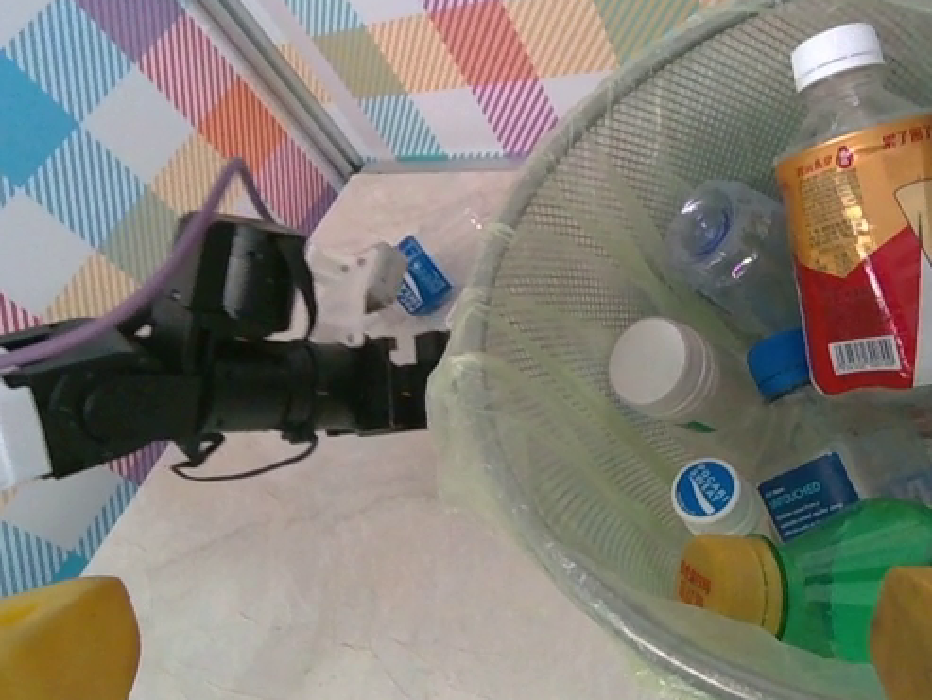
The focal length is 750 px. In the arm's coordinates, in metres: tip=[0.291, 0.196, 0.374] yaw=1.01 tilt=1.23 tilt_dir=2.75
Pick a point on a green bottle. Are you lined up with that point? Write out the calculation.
Green bottle: pixel (811, 587)
Where the gripper would land, going straight down: below the picture
Error right in the picture ≈ 0.033 m
Error up in the picture ≈ 0.045 m
Picture right, in the arm's axes = (cos(yaw), sin(yaw)) = (cos(1.01), sin(1.01)) = (0.532, 0.847)
Picture up, in the arm's axes = (-sin(yaw), cos(yaw)) = (-0.847, 0.532)
Move = error right * picture right + error up * picture up = 0.033 * (0.532, 0.847) + 0.045 * (-0.847, 0.532) = (-0.021, 0.052) m
Goal = tip + move = (0.291, 0.196) + (-0.021, 0.052) = (0.270, 0.248) m
Length of the move = sqrt((-0.021)^2 + 0.052^2) = 0.056 m
Lined up (within 0.02 m)? 0.056 >= 0.02, so no
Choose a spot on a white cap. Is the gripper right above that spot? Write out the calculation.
White cap: pixel (842, 48)
Where the gripper would land, going straight down: below the picture
Error right in the picture ≈ 0.097 m
Error up in the picture ≈ 0.213 m
Picture right, in the arm's axes = (cos(yaw), sin(yaw)) = (cos(1.01), sin(1.01)) = (0.532, 0.847)
Picture up, in the arm's axes = (-sin(yaw), cos(yaw)) = (-0.847, 0.532)
Move = error right * picture right + error up * picture up = 0.097 * (0.532, 0.847) + 0.213 * (-0.847, 0.532) = (-0.129, 0.195) m
Goal = tip + move = (0.291, 0.196) + (-0.129, 0.195) = (0.162, 0.391) m
Length of the move = sqrt((-0.129)^2 + 0.195^2) = 0.234 m
Lined up (within 0.02 m)? 0.234 >= 0.02, so no
